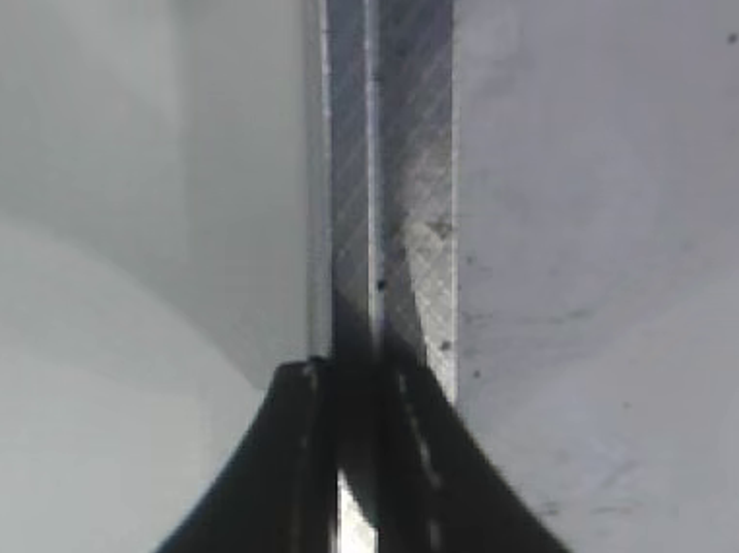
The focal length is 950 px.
camera range to the frame strip near (394,41) (millimetres) ... 115
the surface at (72,212) depth value (millimetres) ... 123
farthest of the surface at (243,476) and the surface at (49,453) ... surface at (49,453)
the surface at (582,127)–the frame strip near (394,41) distance (millimetres) ... 28
sensor-to-surface at (582,127) distance (millimetres) ... 124
the surface at (88,210) range from camera (millimetres) ... 123
sensor-to-surface at (464,404) distance (millimetres) ... 136
